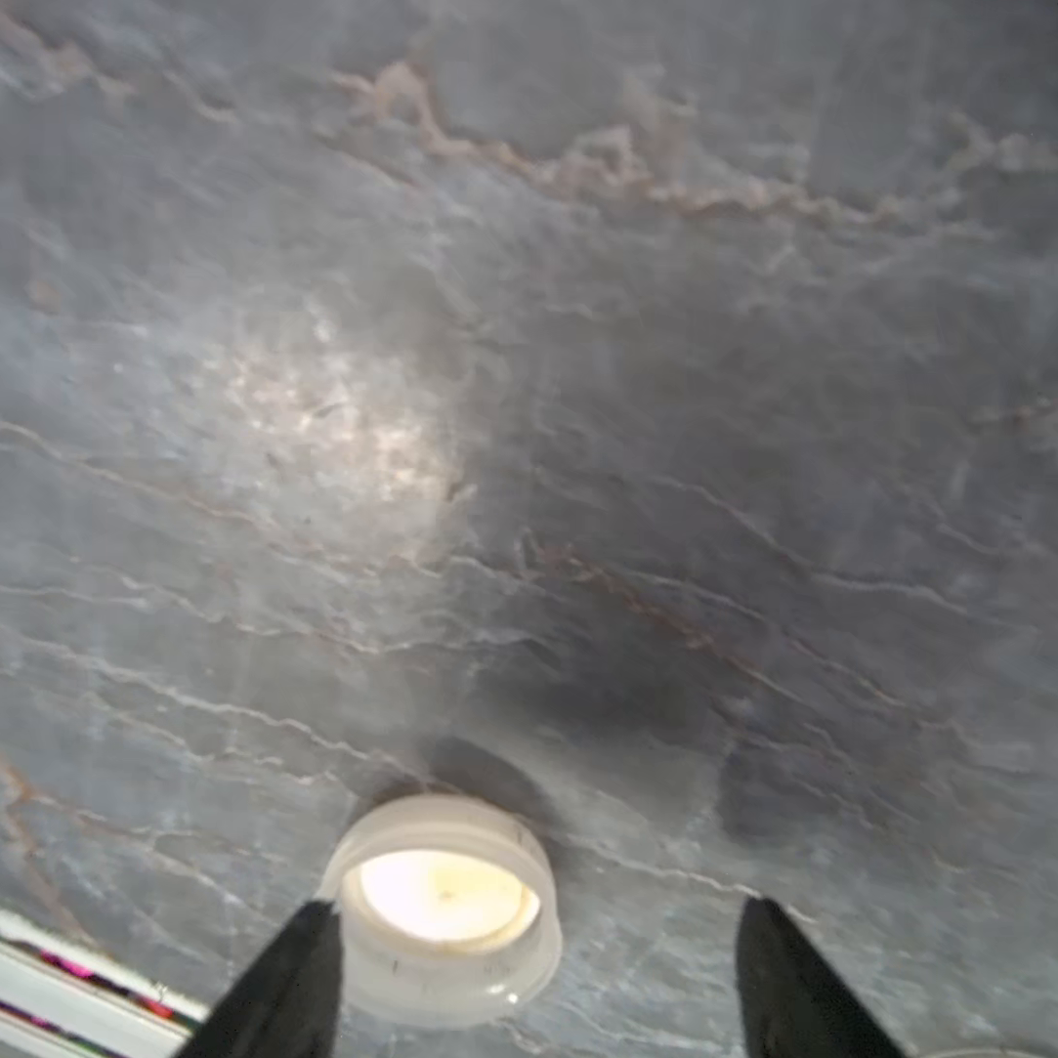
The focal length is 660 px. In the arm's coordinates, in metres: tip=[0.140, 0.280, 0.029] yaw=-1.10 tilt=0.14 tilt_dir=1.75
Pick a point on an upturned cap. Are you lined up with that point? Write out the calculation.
Upturned cap: pixel (444, 914)
Spot straight below the gripper: (552, 847)
Error right in the picture ≈ -0.021 m
Error up in the picture ≈ -0.019 m
Picture right, in the arm's axes = (cos(yaw), sin(yaw)) = (cos(-1.10), sin(-1.10)) = (0.454, -0.891)
Picture up, in the arm's axes = (-sin(yaw), cos(yaw)) = (0.891, 0.454)
Move = error right × picture right + error up × picture up = -0.021 × (0.454, -0.891) + (-0.019) × (0.891, 0.454) = (-0.026, 0.010) m
New position = tip + move = (0.140, 0.280) + (-0.026, 0.010) = (0.114, 0.290) m
Distance to move = √((-0.026)² + 0.010²) = 0.028 m
Lined up (within 0.02 m)? 0.028 ≥ 0.02, so no
